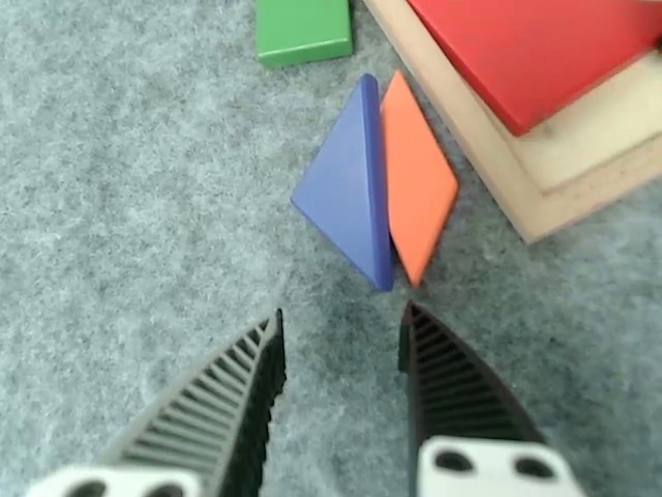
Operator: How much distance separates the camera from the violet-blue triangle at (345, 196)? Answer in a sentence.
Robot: The depth of the violet-blue triangle at (345, 196) is 137 mm.
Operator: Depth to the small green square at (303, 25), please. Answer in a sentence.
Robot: Relative to the camera, the small green square at (303, 25) sits at a depth of 164 mm.
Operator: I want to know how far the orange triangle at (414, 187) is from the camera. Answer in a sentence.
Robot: The z-distance from the camera to the orange triangle at (414, 187) is 136 mm.
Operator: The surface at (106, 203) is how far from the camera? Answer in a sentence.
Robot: Measured from the camera, the surface at (106, 203) is 171 mm away.
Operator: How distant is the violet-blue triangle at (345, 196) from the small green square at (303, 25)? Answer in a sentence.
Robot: From the small green square at (303, 25) to the violet-blue triangle at (345, 196) it is 69 mm.
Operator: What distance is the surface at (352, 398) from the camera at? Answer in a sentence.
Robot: Judging by eye, the surface at (352, 398) is 147 mm from the camera.
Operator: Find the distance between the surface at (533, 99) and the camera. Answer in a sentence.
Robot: The depth of the surface at (533, 99) is 137 mm.
